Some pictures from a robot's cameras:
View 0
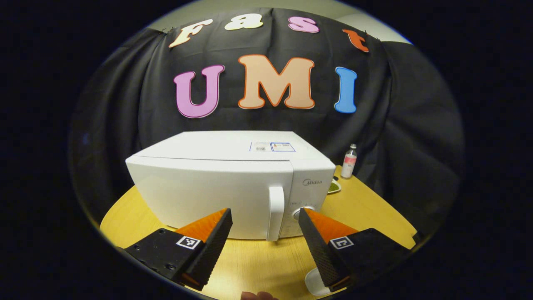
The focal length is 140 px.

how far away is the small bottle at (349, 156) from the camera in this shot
approx. 50.6 cm
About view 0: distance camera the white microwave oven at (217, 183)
approx. 17.2 cm
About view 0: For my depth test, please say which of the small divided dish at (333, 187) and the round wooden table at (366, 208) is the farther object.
the small divided dish
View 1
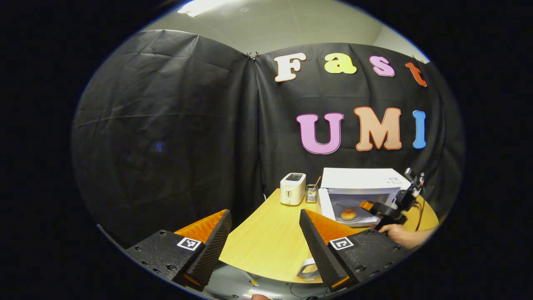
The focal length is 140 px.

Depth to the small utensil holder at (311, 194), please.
approx. 71.4 cm
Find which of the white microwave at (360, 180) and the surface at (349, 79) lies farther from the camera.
the surface at (349, 79)
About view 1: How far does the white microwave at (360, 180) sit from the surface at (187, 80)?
approx. 93.0 cm
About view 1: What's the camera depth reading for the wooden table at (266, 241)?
approx. 40.2 cm
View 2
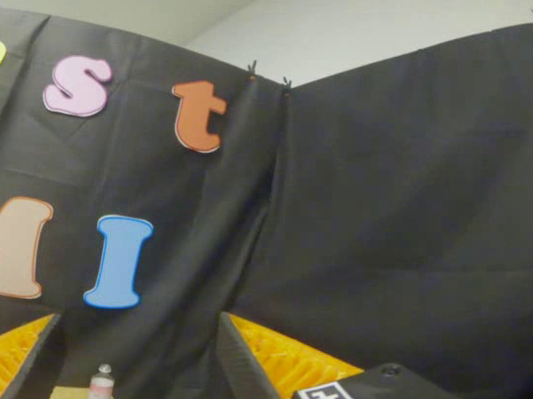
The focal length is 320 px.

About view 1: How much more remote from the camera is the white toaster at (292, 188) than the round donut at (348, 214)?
approx. 19.3 cm
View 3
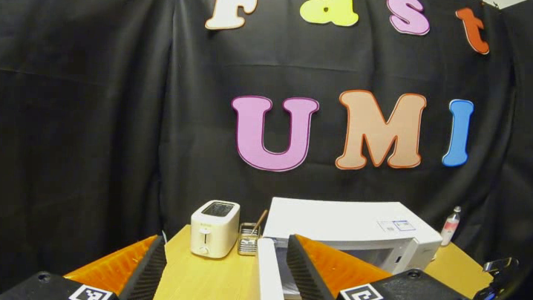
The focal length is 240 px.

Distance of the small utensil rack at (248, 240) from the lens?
approx. 71.8 cm
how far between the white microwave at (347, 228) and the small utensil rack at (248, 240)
approx. 36.6 cm
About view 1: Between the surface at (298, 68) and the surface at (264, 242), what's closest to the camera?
the surface at (264, 242)
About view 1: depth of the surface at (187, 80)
approx. 48.9 cm
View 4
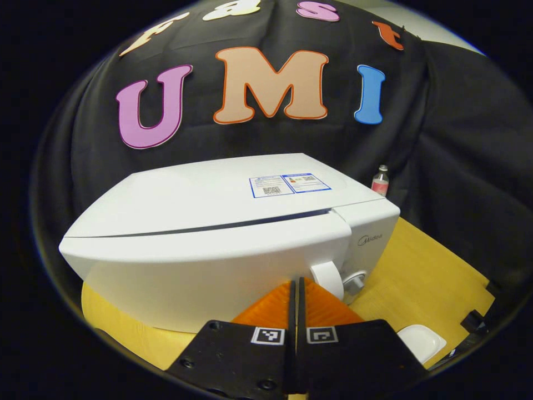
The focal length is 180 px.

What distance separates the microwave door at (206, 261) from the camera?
approx. 10.5 cm
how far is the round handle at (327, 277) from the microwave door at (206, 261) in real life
approx. 9.2 cm
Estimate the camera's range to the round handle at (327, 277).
approx. 12.2 cm
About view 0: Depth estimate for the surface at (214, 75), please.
approx. 49.2 cm
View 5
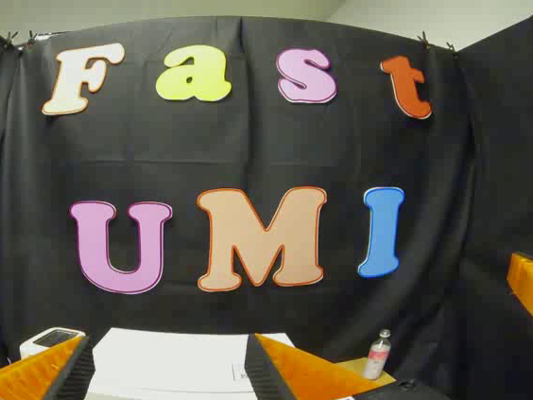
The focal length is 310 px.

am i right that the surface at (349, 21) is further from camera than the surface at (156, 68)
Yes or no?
yes
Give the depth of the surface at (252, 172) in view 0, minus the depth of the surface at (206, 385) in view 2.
-77.6 cm
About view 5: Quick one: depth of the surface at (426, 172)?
approx. 89.8 cm
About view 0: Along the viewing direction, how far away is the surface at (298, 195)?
approx. 18.5 cm
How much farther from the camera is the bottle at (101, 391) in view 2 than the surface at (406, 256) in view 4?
26.5 cm
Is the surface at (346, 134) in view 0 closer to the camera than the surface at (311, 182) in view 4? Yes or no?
no
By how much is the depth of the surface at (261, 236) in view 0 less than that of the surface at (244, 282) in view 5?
54.1 cm
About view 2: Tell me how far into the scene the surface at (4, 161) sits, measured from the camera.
approx. 59.9 cm
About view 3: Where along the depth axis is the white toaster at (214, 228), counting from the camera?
approx. 60.4 cm
